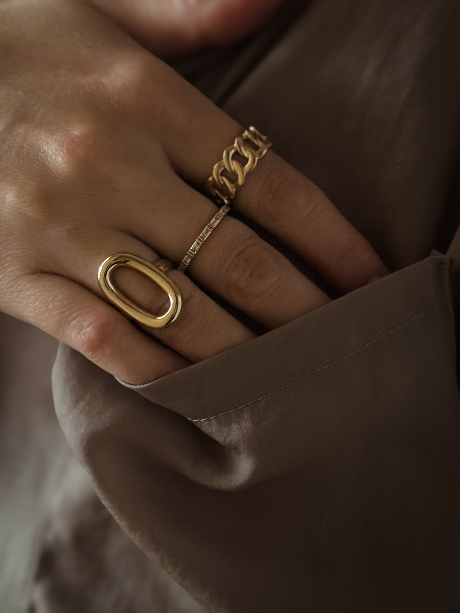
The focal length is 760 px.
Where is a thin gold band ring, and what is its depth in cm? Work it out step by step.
Location: (203, 238)
Edges: (178, 270), (227, 204)
Size in pixels = √((227 - 178)² + (270 - 204)²) = 82 px
Real size ≈ 2.0 cm
Distance from the camera = focal length × real size / size in pixels = 760 × 2.0 / 82 = 18.5 cm
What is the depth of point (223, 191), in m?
0.192
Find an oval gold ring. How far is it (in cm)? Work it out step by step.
Location: (151, 275)
Edges: (103, 262), (178, 315)
Size in pixels = √((178 - 103)² + (315 - 262)²) = 92 px
Real size ≈ 2.2 cm
Distance from the camera = focal length × real size / size in pixels = 760 × 2.2 / 92 = 18.2 cm
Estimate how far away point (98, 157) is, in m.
0.185
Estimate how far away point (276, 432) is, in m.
0.170
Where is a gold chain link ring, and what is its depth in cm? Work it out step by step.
Location: (235, 167)
Edges: (213, 198), (259, 132)
Size in pixels = √((259 - 213)² + (198 - 132)²) = 80 px
Real size ≈ 2.0 cm
Distance from the camera = focal length × real size / size in pixels = 760 × 2.0 / 80 = 19.0 cm
